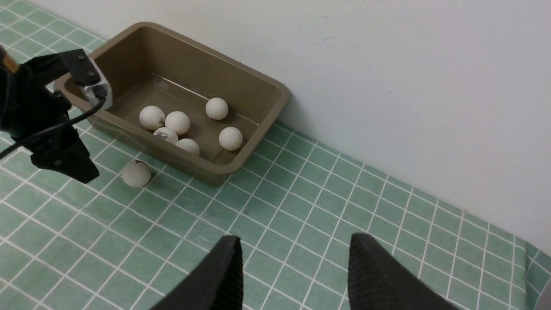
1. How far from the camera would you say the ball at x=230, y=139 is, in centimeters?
63 centimetres
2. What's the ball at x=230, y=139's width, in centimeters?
4 centimetres
